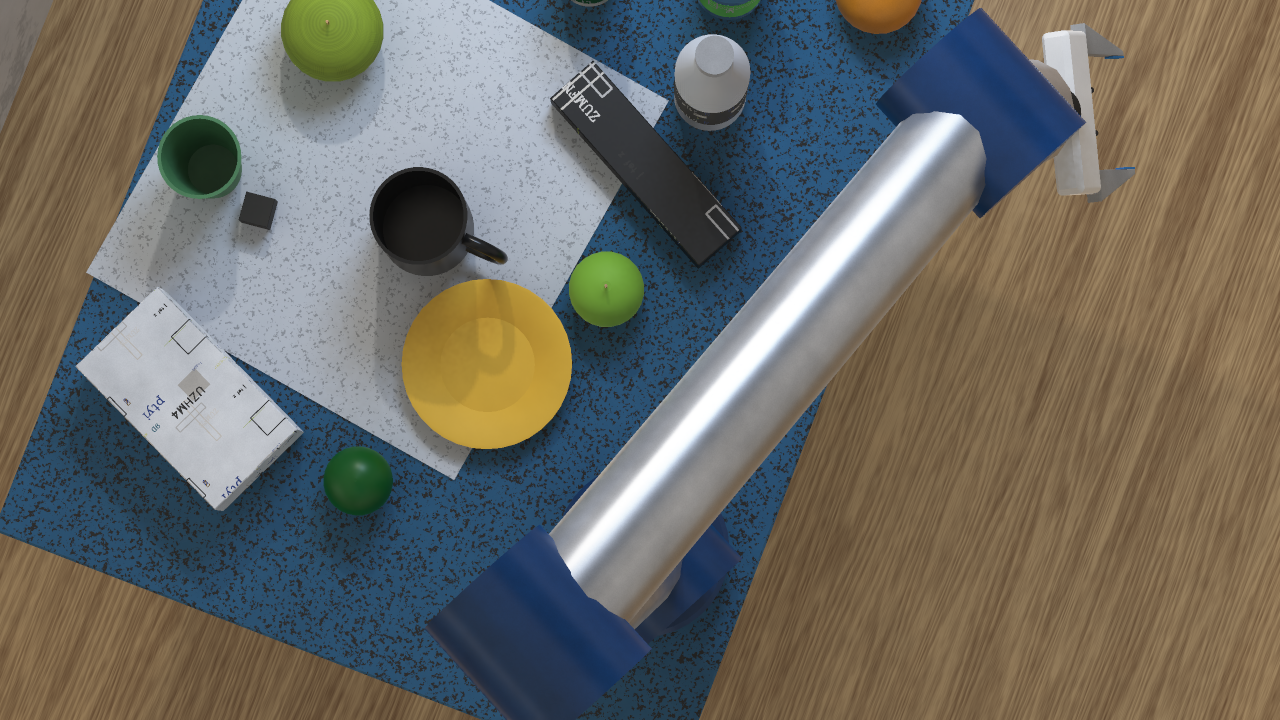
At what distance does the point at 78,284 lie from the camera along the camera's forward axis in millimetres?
3754

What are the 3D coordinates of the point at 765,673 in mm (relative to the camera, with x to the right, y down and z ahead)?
(130, 324, 3727)

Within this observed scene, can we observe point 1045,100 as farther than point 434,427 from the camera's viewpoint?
No

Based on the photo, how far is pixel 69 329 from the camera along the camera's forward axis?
12.306ft

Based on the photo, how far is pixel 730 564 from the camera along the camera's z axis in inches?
112.05

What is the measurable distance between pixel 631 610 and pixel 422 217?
0.58 metres

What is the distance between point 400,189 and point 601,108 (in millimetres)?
178

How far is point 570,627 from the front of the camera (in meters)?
2.47

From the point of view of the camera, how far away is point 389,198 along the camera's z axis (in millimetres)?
2963

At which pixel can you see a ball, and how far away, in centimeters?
[358,480], 292.7 centimeters

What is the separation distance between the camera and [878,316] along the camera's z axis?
263.8 centimetres

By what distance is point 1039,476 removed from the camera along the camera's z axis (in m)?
3.74

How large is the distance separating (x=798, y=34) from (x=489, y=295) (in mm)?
337

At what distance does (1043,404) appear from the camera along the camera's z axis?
374.3cm

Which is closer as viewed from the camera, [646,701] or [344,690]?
[646,701]

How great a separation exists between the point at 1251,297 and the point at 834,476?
1.548ft

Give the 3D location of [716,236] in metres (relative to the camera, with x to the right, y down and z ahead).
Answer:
(0.063, -0.101, 2.959)

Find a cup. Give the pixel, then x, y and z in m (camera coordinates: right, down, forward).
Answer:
[200, 158], at (-0.365, -0.167, 2.995)
